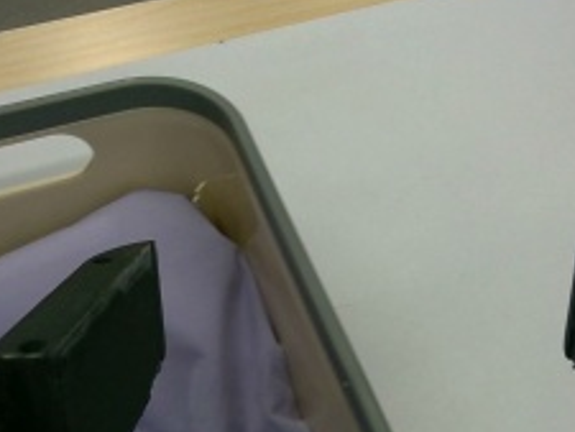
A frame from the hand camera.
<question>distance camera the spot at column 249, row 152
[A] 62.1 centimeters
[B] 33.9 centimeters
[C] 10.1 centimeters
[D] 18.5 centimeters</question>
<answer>[D] 18.5 centimeters</answer>
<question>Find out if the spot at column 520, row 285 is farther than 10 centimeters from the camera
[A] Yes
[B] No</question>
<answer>[A] Yes</answer>
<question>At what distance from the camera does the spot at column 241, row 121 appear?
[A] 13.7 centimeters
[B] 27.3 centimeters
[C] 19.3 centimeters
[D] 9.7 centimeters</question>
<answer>[C] 19.3 centimeters</answer>
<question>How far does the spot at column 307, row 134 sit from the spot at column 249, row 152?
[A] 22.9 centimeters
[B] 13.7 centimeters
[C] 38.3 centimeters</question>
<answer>[B] 13.7 centimeters</answer>
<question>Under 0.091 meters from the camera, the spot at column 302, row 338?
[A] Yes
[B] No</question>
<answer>[B] No</answer>
